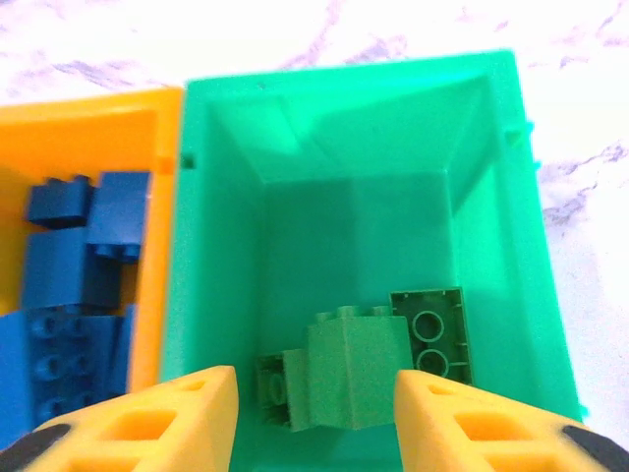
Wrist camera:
Operator: How far is the yellow-orange bin at pixel [125, 132] from me, looking through this camera?
(A) 0.08 m
(B) 0.16 m
Robot: B
Operator: How wide does the green lego at pixel [359, 351] measure?
(A) 0.04 m
(B) 0.02 m
(C) 0.08 m
Robot: A
Operator: What's the depth to the green lego at pixel [359, 351]?
(A) 0.07 m
(B) 0.10 m
(C) 0.21 m
(D) 0.14 m
Robot: D
